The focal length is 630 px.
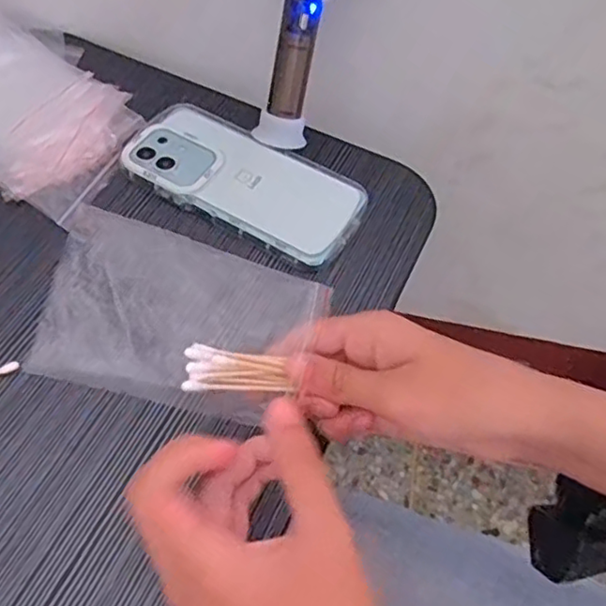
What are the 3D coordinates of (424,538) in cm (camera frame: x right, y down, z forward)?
(7.3, 14.1, 39.3)

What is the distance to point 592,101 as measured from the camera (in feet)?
1.602

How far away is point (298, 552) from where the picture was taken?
244 mm

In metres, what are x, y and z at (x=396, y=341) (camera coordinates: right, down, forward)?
(0.043, 0.017, 0.292)

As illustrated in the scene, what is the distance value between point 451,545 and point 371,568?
58mm

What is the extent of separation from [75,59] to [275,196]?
0.218 metres

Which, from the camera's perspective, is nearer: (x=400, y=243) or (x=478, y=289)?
(x=400, y=243)

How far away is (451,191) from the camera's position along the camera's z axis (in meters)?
0.598

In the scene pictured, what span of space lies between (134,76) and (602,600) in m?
0.486

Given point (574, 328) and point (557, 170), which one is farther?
point (574, 328)

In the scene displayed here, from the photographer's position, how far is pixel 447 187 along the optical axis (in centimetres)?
59.5

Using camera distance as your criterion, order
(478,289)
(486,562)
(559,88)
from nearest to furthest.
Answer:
(486,562)
(559,88)
(478,289)

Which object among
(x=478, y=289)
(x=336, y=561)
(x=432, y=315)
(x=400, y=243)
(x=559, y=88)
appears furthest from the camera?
(x=432, y=315)

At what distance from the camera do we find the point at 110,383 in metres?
0.281

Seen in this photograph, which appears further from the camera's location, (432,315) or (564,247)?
(432,315)

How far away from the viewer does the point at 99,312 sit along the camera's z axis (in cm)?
27.8

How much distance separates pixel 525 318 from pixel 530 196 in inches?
7.71

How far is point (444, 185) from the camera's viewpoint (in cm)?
59.4

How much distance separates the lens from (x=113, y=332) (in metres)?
0.280

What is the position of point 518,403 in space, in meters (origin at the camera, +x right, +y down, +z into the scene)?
(0.094, 0.044, 0.284)

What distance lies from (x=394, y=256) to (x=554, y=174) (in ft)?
0.736

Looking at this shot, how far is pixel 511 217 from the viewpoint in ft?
1.994

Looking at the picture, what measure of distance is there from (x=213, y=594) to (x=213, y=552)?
1.4 centimetres
